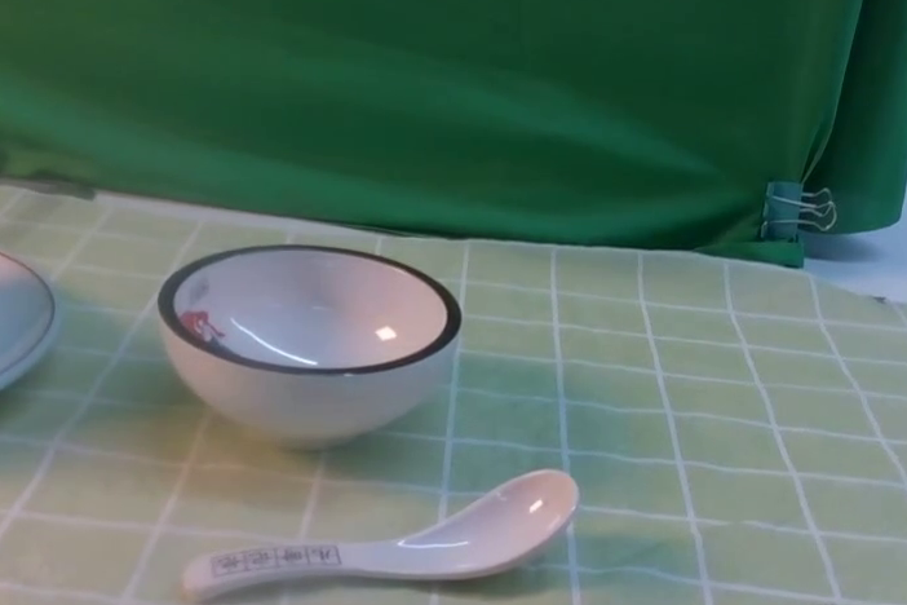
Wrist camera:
**Question:** Turning the camera which way, right or left, would fail to move the handle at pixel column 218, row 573 toward the centre of the frame?
**Answer:** Right

**Question:** If the wrist turned the camera toward the plate at pixel column 0, row 343, would it be turning right or left?
**Answer:** Left

**Question:** If the camera turned away from the bowl at pixel column 310, row 330 by mistake, from which edge of the view would the bowl at pixel column 310, row 330 leave, right or left?
**Answer:** Left

**Question:** If each half of the frame held a separate inventory, which half's inventory, left or right, would be missing the handle?
**Answer:** Right

